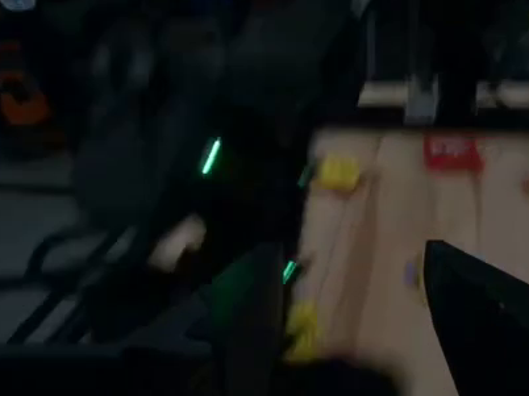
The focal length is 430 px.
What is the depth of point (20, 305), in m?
1.592
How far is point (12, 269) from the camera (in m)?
1.769
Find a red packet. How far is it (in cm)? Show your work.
Position in the image: (453, 155)
Edges: (424, 153), (478, 153)
Size in pixels = 478 − 424 = 54 px
True size ≈ 7.8 cm
Distance = focal length × true size / size in pixels = 430 × 7.8 / 54 = 62.1 cm
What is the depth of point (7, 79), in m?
2.391
